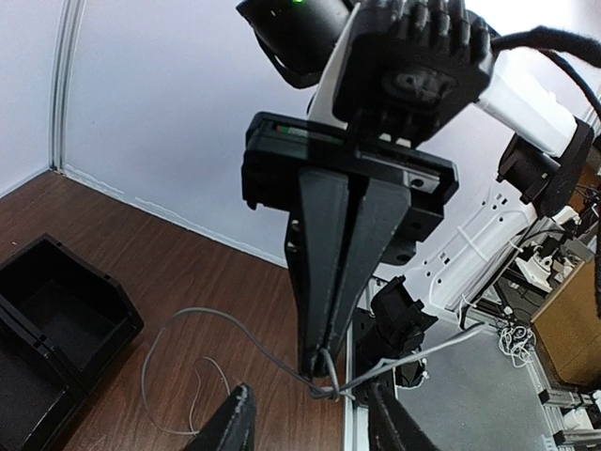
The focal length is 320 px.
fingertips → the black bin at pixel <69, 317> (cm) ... 39.5
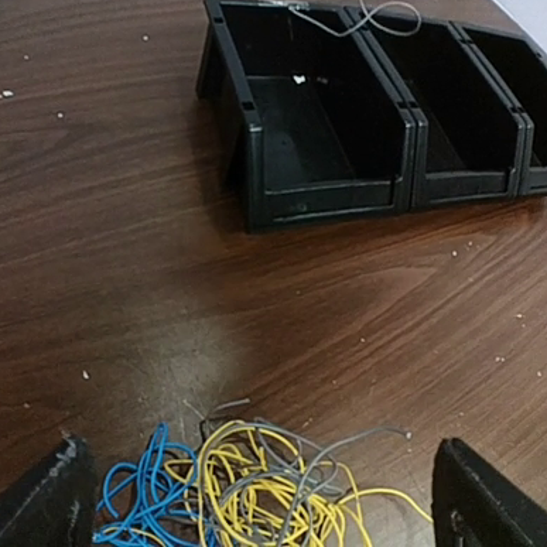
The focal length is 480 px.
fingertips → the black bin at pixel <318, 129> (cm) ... 33.0
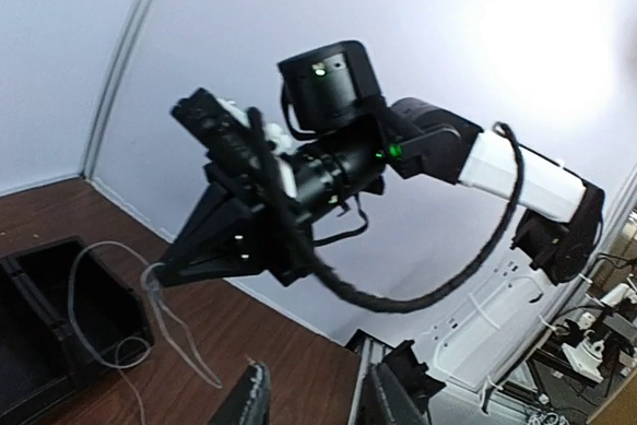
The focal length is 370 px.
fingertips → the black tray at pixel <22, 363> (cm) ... 41.7
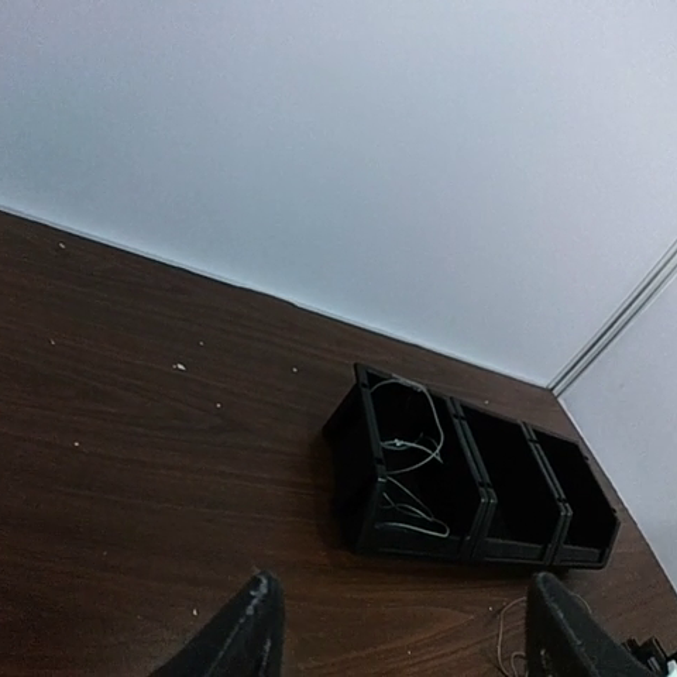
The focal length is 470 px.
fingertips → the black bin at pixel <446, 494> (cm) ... 37.2
